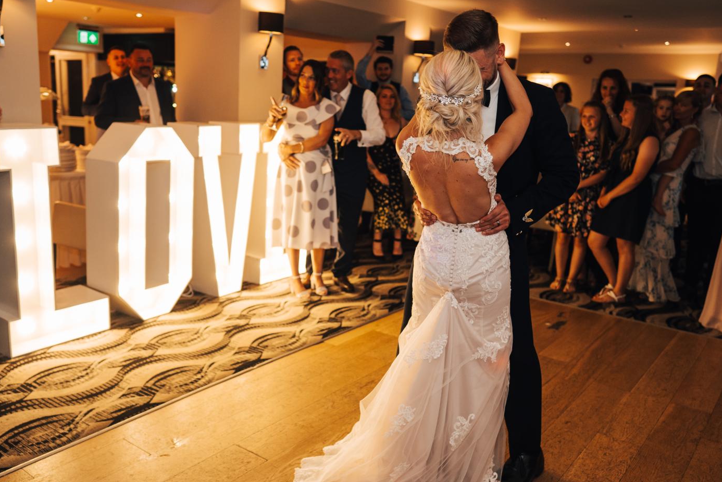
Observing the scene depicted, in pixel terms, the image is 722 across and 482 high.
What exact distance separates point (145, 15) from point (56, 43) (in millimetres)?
3788

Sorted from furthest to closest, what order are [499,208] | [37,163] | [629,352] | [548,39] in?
[548,39], [629,352], [37,163], [499,208]

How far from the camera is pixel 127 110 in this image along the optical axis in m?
5.93

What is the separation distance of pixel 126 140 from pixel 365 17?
15.6ft

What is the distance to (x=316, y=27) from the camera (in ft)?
26.2

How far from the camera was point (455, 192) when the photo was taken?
2.13 m

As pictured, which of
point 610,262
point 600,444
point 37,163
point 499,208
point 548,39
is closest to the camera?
point 499,208

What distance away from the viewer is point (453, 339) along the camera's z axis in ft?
7.38

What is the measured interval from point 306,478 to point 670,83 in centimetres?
1784

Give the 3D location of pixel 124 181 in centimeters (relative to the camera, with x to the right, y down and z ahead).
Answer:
(-147, -37, 390)

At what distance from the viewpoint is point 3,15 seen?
12.4ft

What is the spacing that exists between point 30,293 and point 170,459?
1.58 meters

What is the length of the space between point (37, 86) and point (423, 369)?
317cm

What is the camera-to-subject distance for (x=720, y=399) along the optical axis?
3510 mm

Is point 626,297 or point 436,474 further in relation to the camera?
point 626,297

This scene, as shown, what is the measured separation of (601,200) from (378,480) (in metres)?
3.42

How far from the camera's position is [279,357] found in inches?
146

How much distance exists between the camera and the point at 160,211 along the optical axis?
4.24 m

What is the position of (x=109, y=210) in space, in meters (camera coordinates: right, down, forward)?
(-1.61, -0.20, 4.01)

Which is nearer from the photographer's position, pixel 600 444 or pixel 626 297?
pixel 600 444

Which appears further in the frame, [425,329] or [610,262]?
[610,262]

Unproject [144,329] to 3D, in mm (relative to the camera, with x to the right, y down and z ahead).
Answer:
(-1393, 570, 4019)

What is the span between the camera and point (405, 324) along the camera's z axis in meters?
2.54
